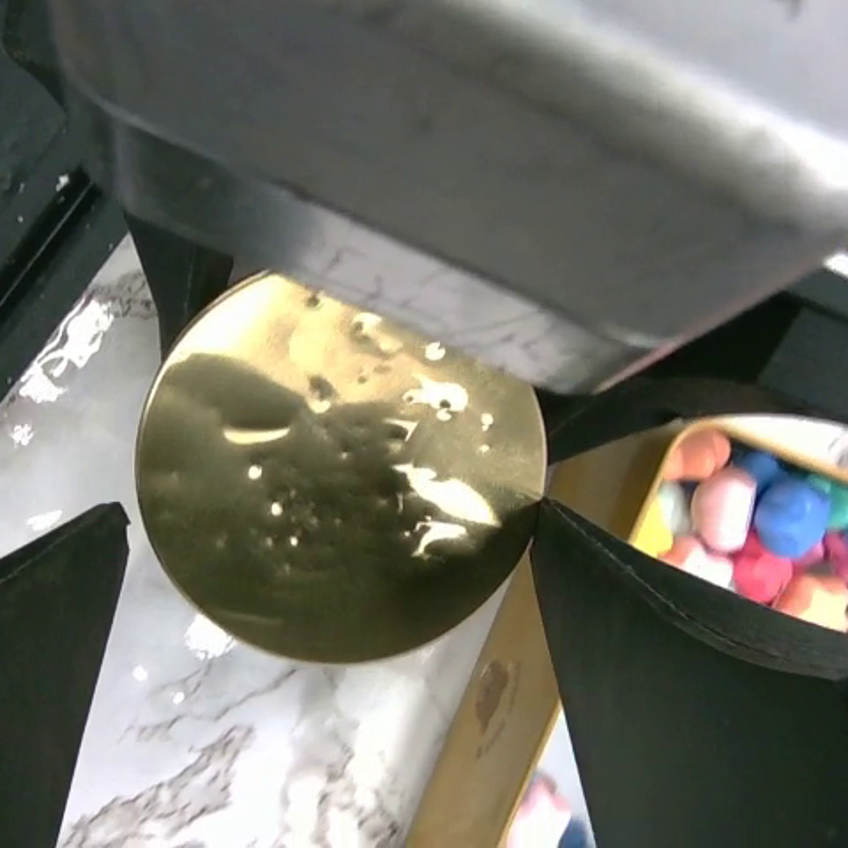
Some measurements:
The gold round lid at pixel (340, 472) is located 0.02 m from the end effector's fingertips.
